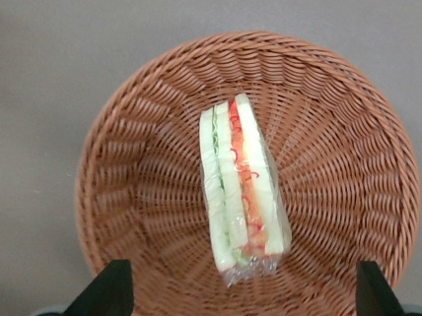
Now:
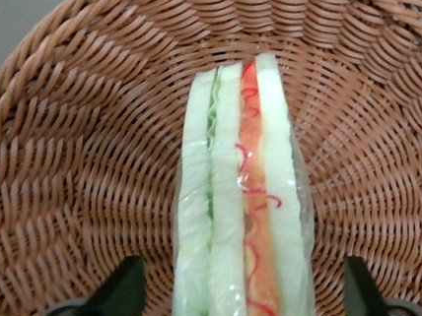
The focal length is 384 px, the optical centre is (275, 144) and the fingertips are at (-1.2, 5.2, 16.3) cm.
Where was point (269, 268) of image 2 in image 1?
[255, 205]
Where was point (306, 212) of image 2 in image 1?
[274, 178]
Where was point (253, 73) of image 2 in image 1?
[235, 106]
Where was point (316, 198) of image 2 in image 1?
[286, 176]
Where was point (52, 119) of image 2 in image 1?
[120, 153]
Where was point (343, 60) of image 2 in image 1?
[290, 89]
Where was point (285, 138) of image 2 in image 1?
[257, 141]
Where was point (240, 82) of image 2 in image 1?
[228, 113]
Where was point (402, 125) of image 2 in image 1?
[334, 123]
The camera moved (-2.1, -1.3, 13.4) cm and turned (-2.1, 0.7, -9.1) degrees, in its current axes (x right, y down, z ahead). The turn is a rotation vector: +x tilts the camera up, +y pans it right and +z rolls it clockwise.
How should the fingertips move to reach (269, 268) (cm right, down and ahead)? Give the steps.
Match in image 1: (255, 205)
Lens distortion: small
Without the rotation = (255, 205) rotated by (2.1, -0.7, 9.1) degrees = (242, 186)
Shift in y = 186 - 268 = -82 px
Pixels from centre = 186 - 144 = 42 px
Depth = (focal length · move down - pixels from centre · move ahead) / shift = (384 · (-1.3) - 42 · 13.4) / (-82) = (-499.2 - 562.8) / (-82) = -1062 / (-82) = 13.0 cm
Right of the camera = (x - centre x) · depth / focal length = (269 - 275) · 13.0 / 384 = -0.2 cm
Down from the camera = (y - centre y) · depth / focal length = (268 - 144) · 13.0 / 384 = 4.2 cm
Offset = (right, down, depth) - fingertips = (-0.2, 4.2, 13.0) - (-1.2, 5.2, 16.3) = (1.0, -1.0, -3.3) cm
If I closed now, would that point be between the fingertips? maybe
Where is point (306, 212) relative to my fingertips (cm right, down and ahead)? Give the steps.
Match in image 1: (274, 178)
Lens distortion: small
Without the rotation = (274, 178) rotated by (2.1, -0.7, 9.1) degrees = (265, 163)
Shift in y = 163 - 212 = -49 px
Pixels from centre = 163 - 144 = 19 px
Depth = (focal length · move down - pixels from centre · move ahead) / shift = (384 · (-1.3) - 19 · 13.4) / (-49) = (-499.2 - 254.6) / (-49) = -753.8 / (-49) = 15.4 cm
Right of the camera = (x - centre x) · depth / focal length = (306 - 275) · 15.4 / 384 = 1.2 cm
Down from the camera = (y - centre y) · depth / focal length = (212 - 144) · 15.4 / 384 = 2.7 cm
Offset = (right, down, depth) - fingertips = (1.2, 2.7, 15.4) - (-1.2, 5.2, 16.3) = (2.4, -2.5, -0.9) cm
If I closed now, would that point be between the fingertips? no
